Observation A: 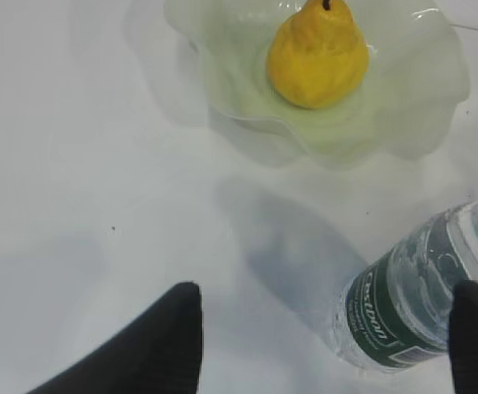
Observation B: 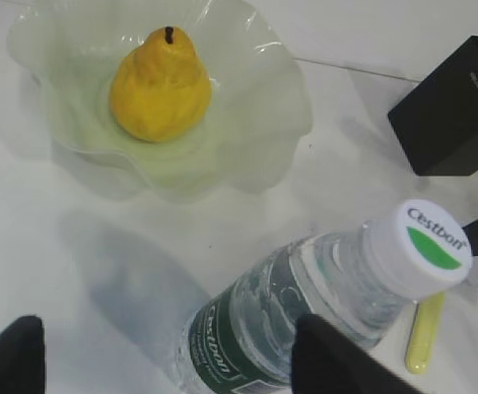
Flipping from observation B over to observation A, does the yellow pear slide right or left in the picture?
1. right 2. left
1
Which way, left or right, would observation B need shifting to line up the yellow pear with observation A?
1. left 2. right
2
